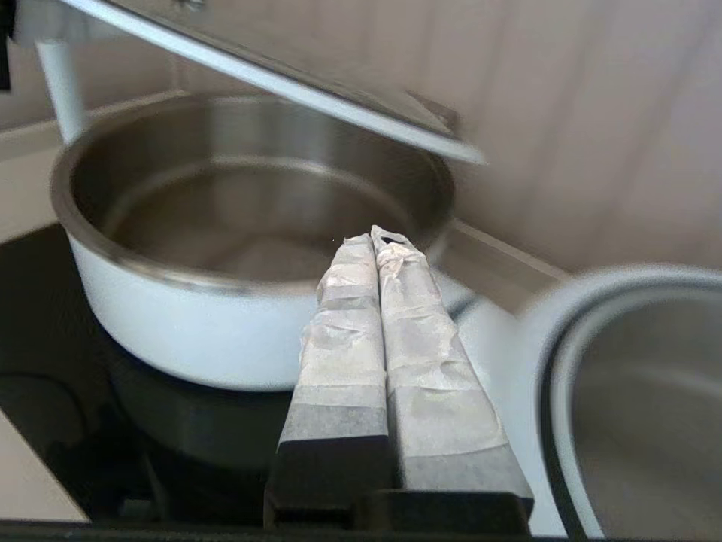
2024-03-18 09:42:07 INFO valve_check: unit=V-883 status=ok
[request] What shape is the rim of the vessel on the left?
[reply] Round
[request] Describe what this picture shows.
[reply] A gripper with two tape-wrapped fingers is in front of an open white pot with a metal interior on a black surface, with a tilted lid above it and another round vessel at the right.
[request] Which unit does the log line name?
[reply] V-883
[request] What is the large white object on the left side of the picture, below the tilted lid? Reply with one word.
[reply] Pot
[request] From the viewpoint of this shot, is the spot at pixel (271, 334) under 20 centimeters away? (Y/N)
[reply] N
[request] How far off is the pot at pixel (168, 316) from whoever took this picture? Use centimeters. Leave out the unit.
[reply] 31.0
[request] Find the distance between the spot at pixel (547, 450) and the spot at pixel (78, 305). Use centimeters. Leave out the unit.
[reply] 38.0
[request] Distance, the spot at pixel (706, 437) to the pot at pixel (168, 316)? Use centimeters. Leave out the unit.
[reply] 36.2
